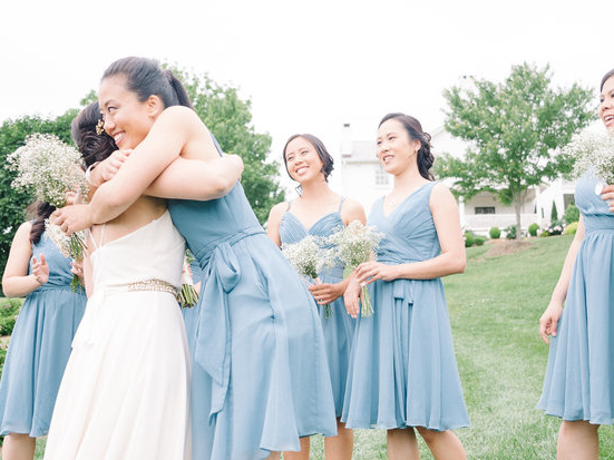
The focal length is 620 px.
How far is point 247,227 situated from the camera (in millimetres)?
2826

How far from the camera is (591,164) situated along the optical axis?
3.15m

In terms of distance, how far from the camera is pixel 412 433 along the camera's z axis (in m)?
3.79

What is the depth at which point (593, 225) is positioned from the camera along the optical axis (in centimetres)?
345

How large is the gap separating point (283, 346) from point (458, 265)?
1743 millimetres

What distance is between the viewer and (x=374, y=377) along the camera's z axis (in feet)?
12.6

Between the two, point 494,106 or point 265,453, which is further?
point 494,106

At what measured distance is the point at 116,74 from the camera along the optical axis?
8.97ft

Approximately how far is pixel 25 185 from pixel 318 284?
2117mm

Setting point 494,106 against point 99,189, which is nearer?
point 99,189

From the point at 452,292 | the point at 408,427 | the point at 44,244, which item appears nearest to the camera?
the point at 408,427

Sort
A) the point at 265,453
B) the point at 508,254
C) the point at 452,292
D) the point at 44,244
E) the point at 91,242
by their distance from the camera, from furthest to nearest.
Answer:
the point at 508,254
the point at 452,292
the point at 44,244
the point at 91,242
the point at 265,453

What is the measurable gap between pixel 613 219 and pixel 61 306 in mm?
3810

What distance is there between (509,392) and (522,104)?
74.8 ft

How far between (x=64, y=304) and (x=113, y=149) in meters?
1.77

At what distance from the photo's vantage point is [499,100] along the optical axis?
96.3ft

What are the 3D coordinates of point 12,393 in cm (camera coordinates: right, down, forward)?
(-212, 119, 447)

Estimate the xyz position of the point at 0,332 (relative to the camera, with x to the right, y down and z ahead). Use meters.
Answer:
(-4.76, 1.61, 9.70)

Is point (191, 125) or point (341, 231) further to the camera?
point (341, 231)

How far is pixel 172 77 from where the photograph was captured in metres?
2.97

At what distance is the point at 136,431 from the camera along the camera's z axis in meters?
2.45

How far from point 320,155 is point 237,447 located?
2896 mm

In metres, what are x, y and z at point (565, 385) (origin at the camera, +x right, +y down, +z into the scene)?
(1.47, 0.89, 3.41)
